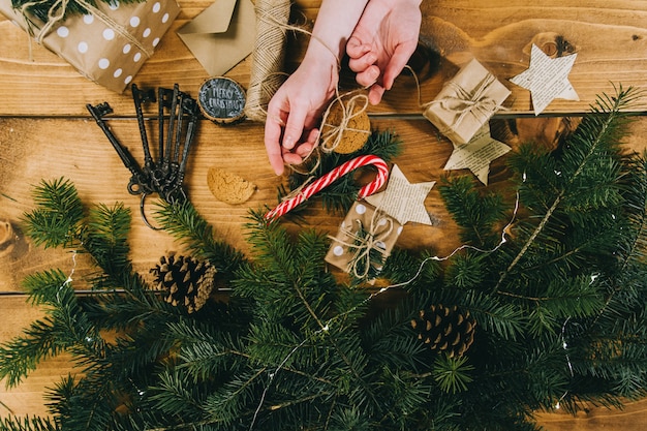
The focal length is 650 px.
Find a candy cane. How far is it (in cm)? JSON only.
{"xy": [331, 179], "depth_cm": 69.4}
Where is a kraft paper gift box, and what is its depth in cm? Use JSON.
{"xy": [466, 102], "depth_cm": 70.5}
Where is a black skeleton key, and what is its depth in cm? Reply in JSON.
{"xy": [186, 147], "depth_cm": 73.1}
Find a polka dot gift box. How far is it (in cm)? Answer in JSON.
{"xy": [364, 241], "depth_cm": 69.3}
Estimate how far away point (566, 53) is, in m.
0.751
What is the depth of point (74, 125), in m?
0.756
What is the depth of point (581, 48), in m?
0.751
